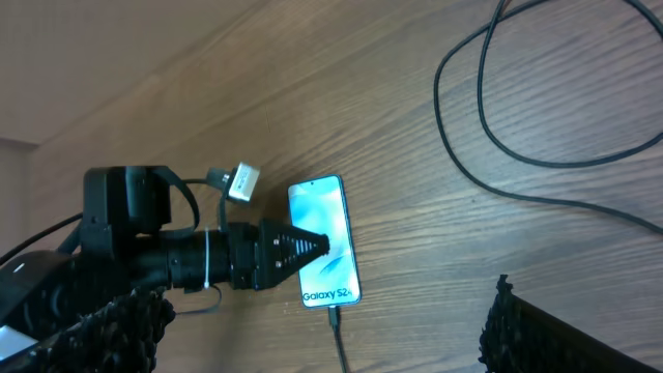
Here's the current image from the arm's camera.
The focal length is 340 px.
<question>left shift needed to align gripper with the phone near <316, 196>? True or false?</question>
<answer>true</answer>
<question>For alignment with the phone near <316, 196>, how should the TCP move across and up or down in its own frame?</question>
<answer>left by 0.7 inches, down by 4.9 inches</answer>
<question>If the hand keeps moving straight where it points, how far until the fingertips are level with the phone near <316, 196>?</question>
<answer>12.6 inches</answer>
